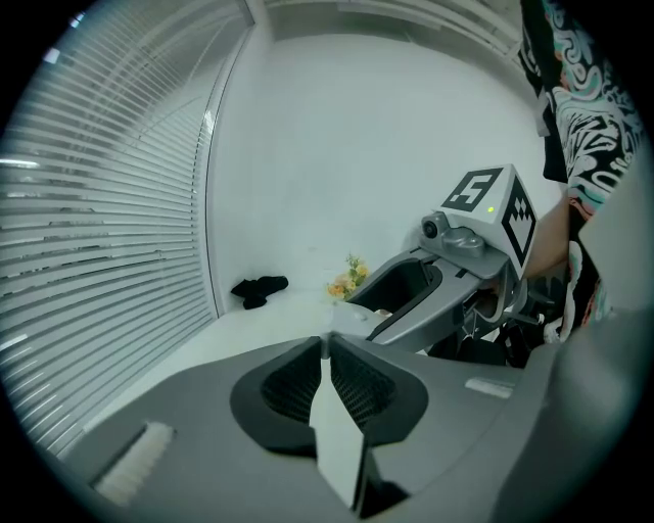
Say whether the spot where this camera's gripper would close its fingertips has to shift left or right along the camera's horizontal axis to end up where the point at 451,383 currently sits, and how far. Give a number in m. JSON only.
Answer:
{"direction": "right", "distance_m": 0.039}

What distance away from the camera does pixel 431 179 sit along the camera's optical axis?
2.156 feet

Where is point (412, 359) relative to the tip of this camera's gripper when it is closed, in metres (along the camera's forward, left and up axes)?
(-0.049, -0.032, 0.006)

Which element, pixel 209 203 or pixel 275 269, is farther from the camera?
pixel 275 269

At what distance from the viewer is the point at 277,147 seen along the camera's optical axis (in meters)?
0.653

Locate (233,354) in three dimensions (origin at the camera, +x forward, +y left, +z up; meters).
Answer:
(0.293, 0.221, -0.222)

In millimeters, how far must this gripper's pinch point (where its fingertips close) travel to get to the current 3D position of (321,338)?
15

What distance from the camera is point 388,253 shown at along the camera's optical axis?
0.726 meters

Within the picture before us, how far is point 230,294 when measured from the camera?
52.4 centimetres

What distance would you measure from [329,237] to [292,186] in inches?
12.01

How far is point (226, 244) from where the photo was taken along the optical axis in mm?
520

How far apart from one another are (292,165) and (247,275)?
56.6cm

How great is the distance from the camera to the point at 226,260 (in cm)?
52.0

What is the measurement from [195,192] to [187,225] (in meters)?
0.118

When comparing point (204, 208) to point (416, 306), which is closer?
point (416, 306)

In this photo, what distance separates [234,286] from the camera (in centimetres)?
55.5

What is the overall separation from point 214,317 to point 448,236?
2.158 ft

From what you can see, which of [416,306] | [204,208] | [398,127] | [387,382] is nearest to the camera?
[387,382]

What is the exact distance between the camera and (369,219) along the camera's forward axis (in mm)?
702

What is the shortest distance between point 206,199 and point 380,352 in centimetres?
60.1

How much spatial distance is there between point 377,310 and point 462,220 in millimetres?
124

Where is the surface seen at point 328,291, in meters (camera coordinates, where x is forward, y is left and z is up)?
(0.560, -0.001, -0.116)

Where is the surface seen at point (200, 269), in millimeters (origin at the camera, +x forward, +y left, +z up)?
(436, 432, -30)

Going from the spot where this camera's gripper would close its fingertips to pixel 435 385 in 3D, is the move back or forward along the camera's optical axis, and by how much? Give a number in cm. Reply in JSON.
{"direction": "back", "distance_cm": 7.1}

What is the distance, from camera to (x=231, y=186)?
1.744 feet

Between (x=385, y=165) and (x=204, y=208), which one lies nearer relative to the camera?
(x=204, y=208)

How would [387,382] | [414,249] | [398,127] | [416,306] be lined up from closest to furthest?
1. [387,382]
2. [416,306]
3. [414,249]
4. [398,127]
